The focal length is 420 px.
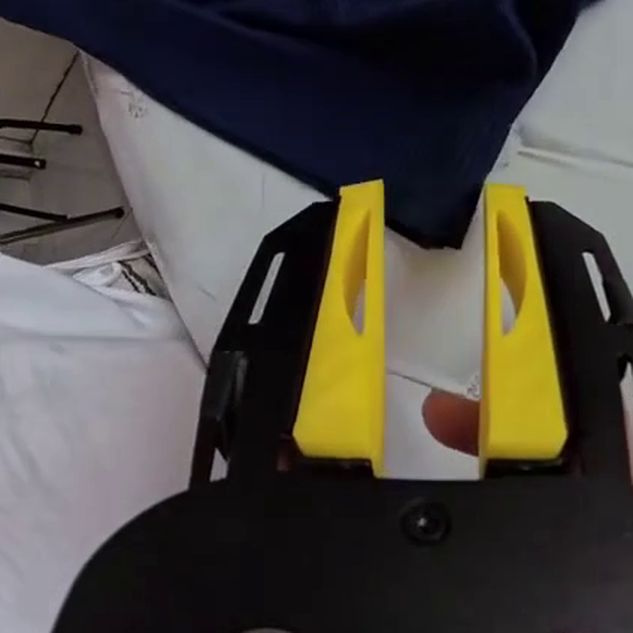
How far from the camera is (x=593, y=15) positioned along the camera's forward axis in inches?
5.63

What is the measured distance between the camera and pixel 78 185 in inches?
80.25

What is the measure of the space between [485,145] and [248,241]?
0.158 meters

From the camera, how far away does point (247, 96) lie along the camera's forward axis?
249mm

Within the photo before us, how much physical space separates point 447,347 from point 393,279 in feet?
0.151

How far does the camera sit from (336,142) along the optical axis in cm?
22.5

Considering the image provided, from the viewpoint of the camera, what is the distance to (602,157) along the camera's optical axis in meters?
0.159

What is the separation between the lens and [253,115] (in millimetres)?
249

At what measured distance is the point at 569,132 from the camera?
0.538ft

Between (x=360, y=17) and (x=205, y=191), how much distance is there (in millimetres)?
156

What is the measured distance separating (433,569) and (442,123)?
20.1 centimetres

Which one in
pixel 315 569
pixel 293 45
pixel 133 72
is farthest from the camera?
pixel 133 72

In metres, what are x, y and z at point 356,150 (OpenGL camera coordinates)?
(0.020, 0.092, -0.220)

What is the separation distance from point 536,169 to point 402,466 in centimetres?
18.4

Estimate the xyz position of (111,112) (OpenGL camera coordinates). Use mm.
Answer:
(-196, 168, -334)

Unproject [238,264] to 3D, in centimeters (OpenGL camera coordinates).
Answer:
(-5.2, 3.2, -27.5)

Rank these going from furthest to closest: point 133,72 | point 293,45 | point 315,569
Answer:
point 133,72 > point 293,45 > point 315,569

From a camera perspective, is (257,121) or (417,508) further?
(257,121)

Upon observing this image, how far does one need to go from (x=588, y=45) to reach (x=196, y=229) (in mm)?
274

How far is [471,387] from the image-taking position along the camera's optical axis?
0.706 feet

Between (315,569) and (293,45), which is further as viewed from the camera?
(293,45)

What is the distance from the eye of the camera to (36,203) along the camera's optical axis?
2.281 meters
